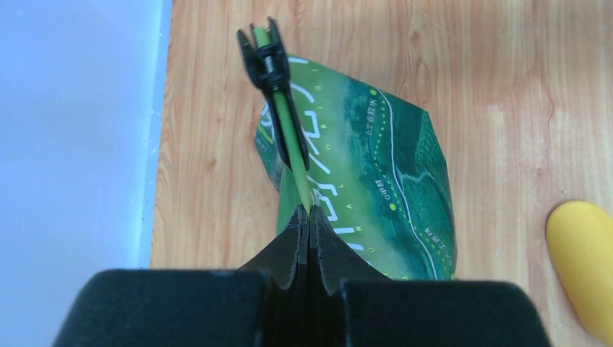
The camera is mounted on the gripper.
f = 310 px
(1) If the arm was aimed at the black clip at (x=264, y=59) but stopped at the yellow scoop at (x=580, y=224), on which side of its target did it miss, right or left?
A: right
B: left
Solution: A
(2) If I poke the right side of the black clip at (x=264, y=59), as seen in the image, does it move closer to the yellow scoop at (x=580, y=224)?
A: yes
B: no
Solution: B
